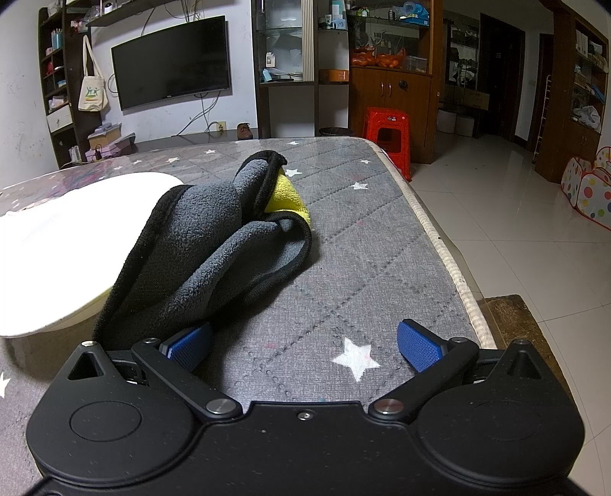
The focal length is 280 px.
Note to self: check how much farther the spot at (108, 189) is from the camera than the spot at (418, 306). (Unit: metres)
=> 0.086m, approximately.
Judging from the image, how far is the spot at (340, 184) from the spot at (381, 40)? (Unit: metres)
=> approx 2.303m
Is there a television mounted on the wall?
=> Yes, a television is mounted on the wall.
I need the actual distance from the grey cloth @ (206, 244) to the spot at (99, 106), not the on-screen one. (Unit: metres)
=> About 2.698m, straight-line.
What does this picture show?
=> A black two-jawed gripper with blue pads is near a dark grey and yellow-green cloth and a white round-edged object on a star-patterned grey cover, with a living space behind.
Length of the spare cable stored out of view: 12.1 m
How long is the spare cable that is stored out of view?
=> The spare cable is 12.1 m long.
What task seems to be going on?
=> Handling a cloth, perhaps to wipe or fold
